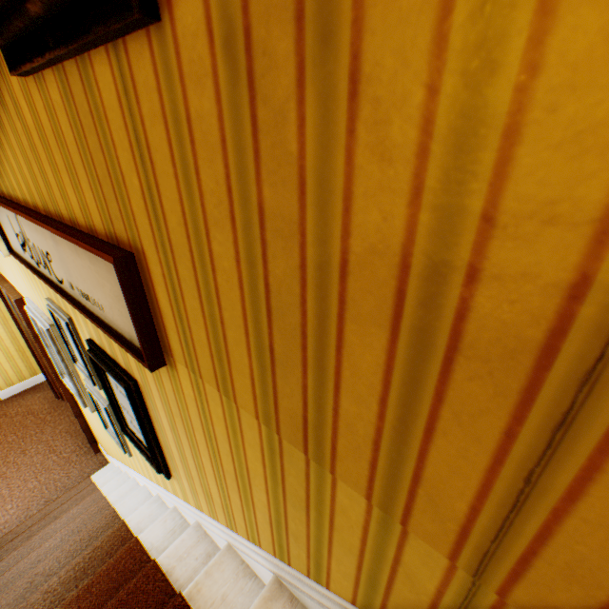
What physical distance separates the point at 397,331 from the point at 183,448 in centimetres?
135

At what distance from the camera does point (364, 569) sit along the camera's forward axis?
2.42ft

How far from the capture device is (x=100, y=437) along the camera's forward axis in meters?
3.77

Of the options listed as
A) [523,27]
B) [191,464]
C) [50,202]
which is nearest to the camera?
[523,27]

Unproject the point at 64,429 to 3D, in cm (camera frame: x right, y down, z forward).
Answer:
(-364, 190, 461)

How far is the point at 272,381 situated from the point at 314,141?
481 millimetres

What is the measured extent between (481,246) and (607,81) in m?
0.14

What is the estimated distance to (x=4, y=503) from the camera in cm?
368

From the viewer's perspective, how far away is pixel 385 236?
0.37 m

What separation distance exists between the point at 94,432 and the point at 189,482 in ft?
11.0

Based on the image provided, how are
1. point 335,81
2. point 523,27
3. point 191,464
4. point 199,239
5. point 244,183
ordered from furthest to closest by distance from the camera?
point 191,464, point 199,239, point 244,183, point 335,81, point 523,27

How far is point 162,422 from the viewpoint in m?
1.47

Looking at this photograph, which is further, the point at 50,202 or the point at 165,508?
the point at 165,508

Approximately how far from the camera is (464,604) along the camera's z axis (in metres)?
0.55

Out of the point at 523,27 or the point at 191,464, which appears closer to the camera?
the point at 523,27

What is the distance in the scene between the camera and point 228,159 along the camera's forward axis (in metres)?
0.49

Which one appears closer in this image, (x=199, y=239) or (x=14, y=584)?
(x=199, y=239)

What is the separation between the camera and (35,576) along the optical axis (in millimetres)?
2127

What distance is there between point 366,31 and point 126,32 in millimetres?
463

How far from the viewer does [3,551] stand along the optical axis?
2850 mm

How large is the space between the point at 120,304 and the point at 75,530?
9.07 ft

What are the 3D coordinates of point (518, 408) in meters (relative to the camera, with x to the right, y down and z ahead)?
(0.25, 0.12, 0.35)

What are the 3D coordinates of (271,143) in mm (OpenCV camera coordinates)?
(-46, -227, 429)
